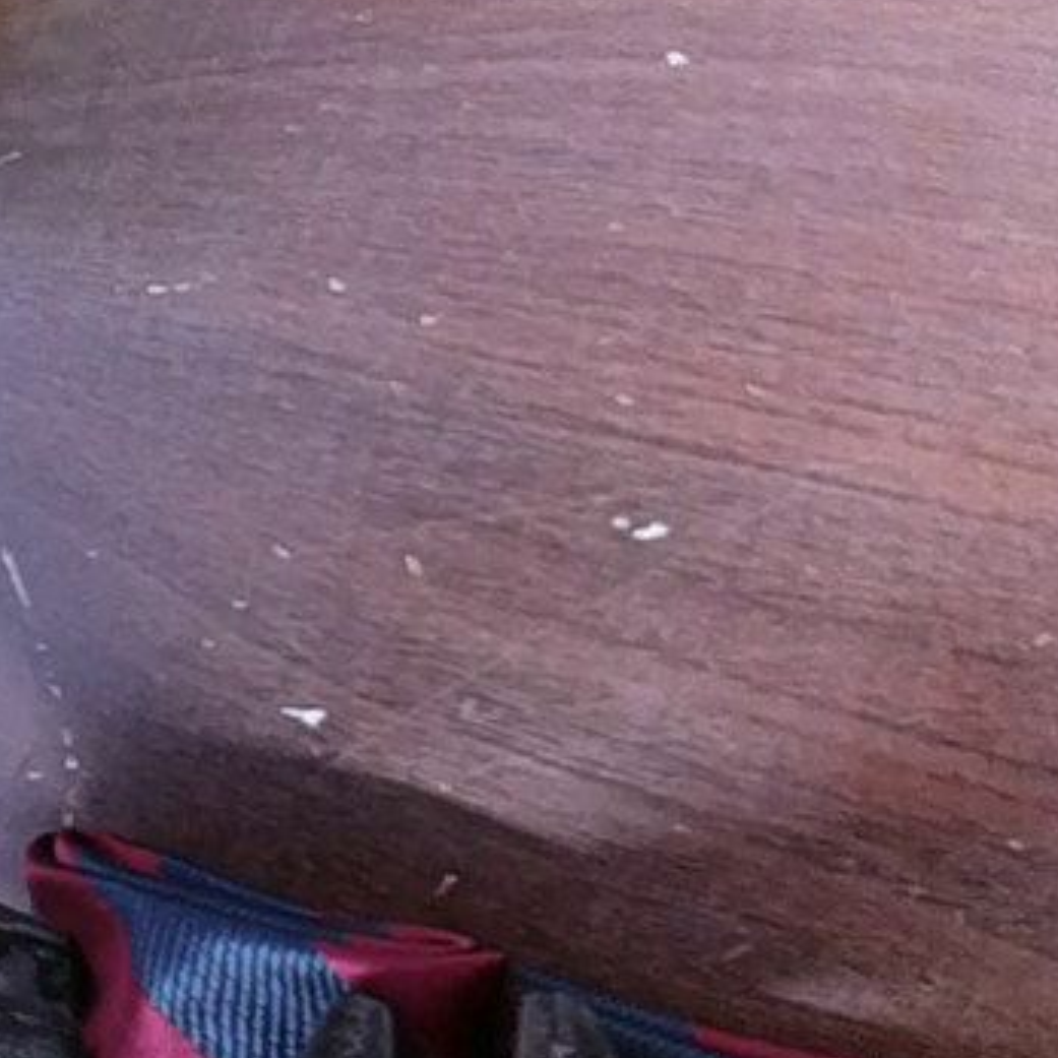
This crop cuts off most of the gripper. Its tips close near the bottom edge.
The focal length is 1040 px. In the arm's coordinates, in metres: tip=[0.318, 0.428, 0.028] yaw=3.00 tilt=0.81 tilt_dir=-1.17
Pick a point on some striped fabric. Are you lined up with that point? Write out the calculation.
Striped fabric: pixel (218, 980)
Spot straight below the gripper: (460, 1038)
Gap right in the picture ~ -0.022 m
Gap up in the picture ~ 0.006 m
Picture right, in the arm's axes = (cos(yaw), sin(yaw)) = (cos(3.00), sin(3.00)) = (-0.990, 0.141)
Picture up, in the arm's axes = (-sin(yaw), cos(yaw)) = (-0.141, -0.990)
Move = gap right * picture right + gap up * picture up = -0.022 * (-0.990, 0.141) + 0.006 * (-0.141, -0.990) = (0.021, -0.009) m
Goal = tip + move = (0.318, 0.428) + (0.021, -0.009) = (0.339, 0.419) m
Distance to move = sqrt(0.021**2 + (-0.009)**2) = 0.023 m
Lined up (within 0.02 m)? 0.023 >= 0.02, so no
